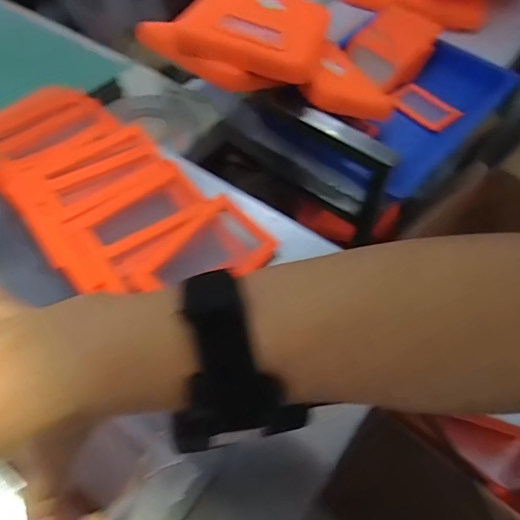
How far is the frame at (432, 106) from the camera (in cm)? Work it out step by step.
Edges: (396, 91), (451, 124)
Real size ~ 10.4 cm
Size in pixels = sqrt((451 - 396)**2 + (124 - 91)**2) = 64 px
Focal length ~ 440 px
Distance = focal length * real size / size in pixels = 440 * 10.4 / 64 = 71.5 cm
